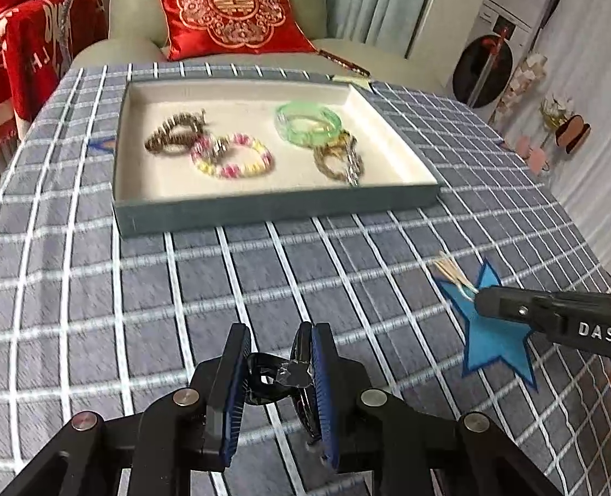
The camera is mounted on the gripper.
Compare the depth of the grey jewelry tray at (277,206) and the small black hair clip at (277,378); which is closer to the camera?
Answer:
the small black hair clip
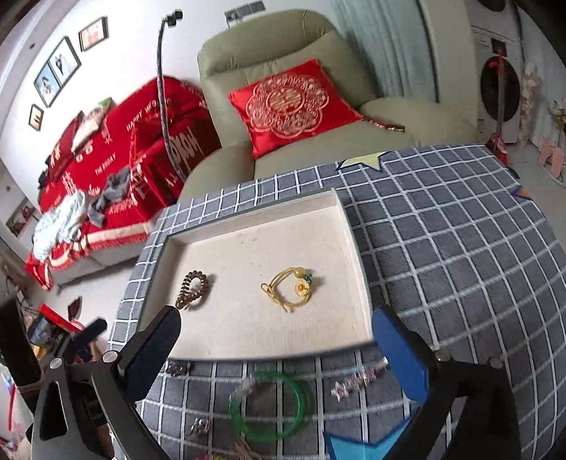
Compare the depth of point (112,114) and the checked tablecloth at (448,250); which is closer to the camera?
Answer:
the checked tablecloth at (448,250)
